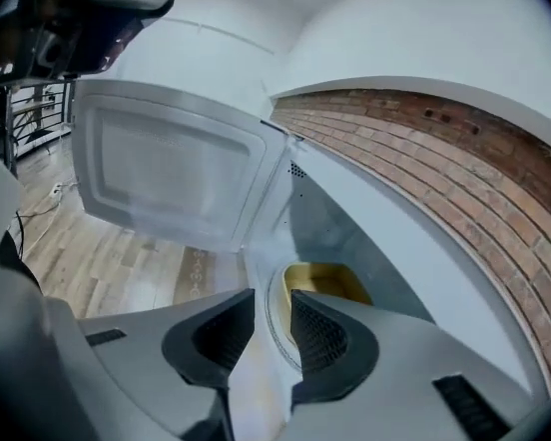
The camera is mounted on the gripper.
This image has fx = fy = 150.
The depth of pixel (331, 111) is 34.4 inches.
The camera's distance to pixel (320, 119) comes out to 38.4 inches.
From the viewpoint of this photo, pixel (140, 231) is 9.1 inches away.
Pixel (244, 161) is at a depth of 7.6 inches.
Pixel (266, 127) has a depth from the camera of 6.6 inches.
